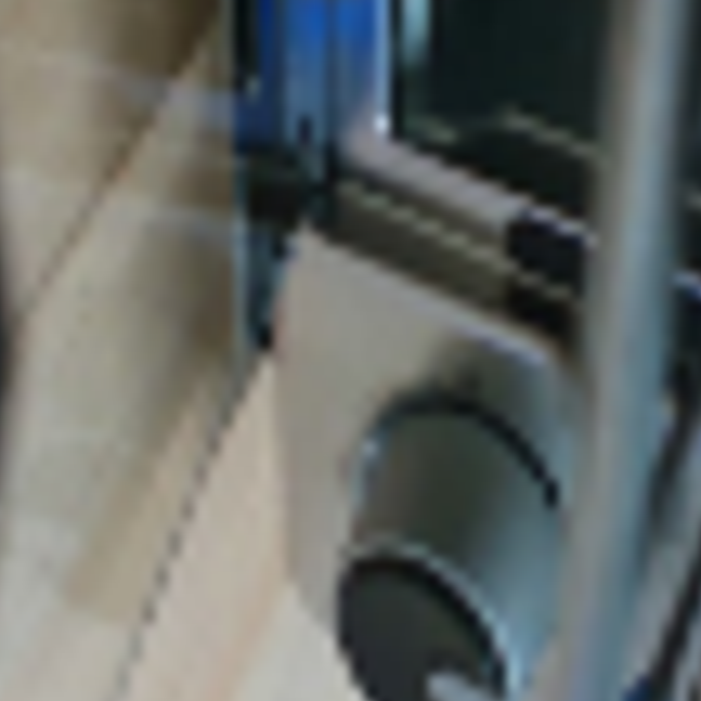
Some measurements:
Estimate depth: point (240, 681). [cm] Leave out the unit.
34.0

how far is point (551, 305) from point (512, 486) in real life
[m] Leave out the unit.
0.021

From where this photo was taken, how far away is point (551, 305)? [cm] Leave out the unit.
23.2

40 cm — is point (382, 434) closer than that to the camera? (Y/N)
Y

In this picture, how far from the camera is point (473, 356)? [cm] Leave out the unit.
23.8

